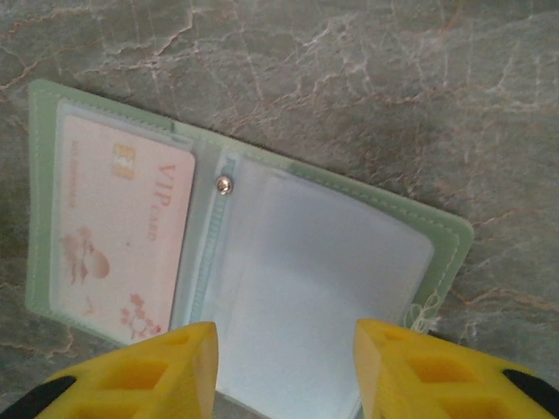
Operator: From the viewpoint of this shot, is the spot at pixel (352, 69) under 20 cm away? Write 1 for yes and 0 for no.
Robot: 1
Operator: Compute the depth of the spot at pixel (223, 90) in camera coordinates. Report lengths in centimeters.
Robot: about 11.4 cm
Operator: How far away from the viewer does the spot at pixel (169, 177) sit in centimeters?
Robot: about 12.8 cm
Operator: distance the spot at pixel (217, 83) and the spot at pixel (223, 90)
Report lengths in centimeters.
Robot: about 0.3 cm
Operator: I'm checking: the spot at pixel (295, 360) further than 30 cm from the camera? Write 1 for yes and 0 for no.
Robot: 0
